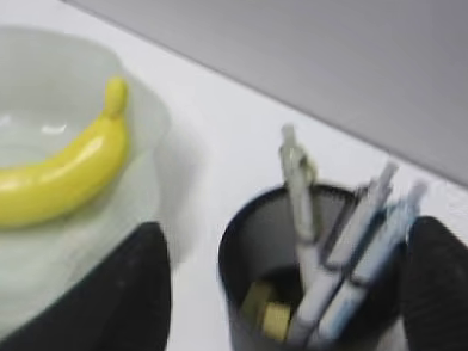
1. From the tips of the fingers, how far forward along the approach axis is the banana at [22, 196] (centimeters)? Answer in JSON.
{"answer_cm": 17.2}
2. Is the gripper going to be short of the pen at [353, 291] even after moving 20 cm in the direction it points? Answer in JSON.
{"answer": false}
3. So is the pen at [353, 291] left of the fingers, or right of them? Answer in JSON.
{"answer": "right"}
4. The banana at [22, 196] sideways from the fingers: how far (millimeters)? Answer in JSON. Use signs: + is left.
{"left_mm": 137}
